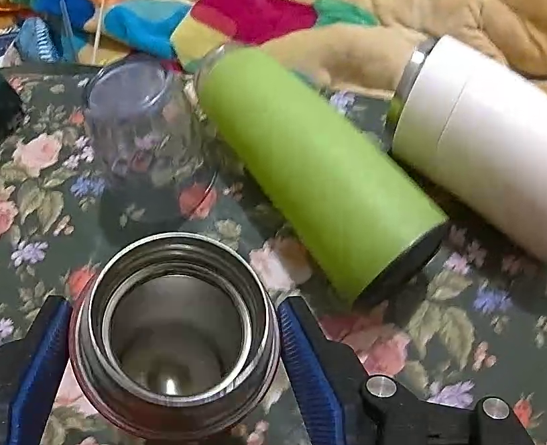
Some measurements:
1. camera to the spot at pixel (236, 144) distance pls
~246 millimetres
2. Which is farther away in this picture, the spot at pixel (135, 210) or the spot at pixel (370, 235)?
the spot at pixel (135, 210)
3. How far apart, point to point, are the spot at pixel (339, 251) and the spot at pixel (370, 235)?
~18 millimetres
4. Okay, the spot at pixel (395, 52) versus the spot at pixel (18, 221): which one's closer to the camera?
the spot at pixel (18, 221)
